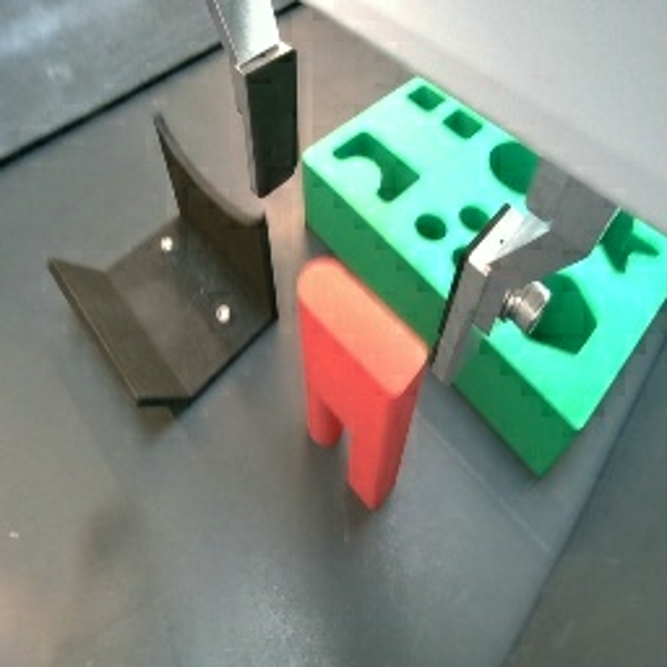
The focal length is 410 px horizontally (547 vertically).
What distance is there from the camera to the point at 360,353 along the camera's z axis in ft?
0.55

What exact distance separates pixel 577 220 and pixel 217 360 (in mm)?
231

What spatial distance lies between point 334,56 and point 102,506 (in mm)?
427

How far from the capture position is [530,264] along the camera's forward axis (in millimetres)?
99

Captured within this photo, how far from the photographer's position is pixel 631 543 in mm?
201

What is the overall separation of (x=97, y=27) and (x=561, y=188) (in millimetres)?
489

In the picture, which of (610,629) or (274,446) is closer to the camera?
(610,629)

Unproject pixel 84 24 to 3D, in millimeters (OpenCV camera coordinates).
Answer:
(-247, -239, 414)

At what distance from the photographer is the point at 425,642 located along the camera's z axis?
8.18 inches

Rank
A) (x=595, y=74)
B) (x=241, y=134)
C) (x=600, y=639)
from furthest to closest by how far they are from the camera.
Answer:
(x=241, y=134) → (x=600, y=639) → (x=595, y=74)

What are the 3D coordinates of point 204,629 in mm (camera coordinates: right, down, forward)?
(-63, 115, 211)

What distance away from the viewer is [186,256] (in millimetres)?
321

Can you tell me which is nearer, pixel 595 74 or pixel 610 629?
pixel 595 74

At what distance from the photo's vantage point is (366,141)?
328mm

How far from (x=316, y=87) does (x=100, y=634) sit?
0.41 metres

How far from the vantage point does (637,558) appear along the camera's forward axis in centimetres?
19.5

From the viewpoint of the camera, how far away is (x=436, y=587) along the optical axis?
0.720 feet

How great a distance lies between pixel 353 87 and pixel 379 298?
0.23 metres

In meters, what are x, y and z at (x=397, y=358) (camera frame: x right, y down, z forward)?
(0.029, 0.007, 0.165)

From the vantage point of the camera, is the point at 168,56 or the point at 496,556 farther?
the point at 168,56

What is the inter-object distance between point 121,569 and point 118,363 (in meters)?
0.09

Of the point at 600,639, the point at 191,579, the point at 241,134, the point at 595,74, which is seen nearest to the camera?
the point at 595,74

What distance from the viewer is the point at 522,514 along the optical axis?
0.24 meters
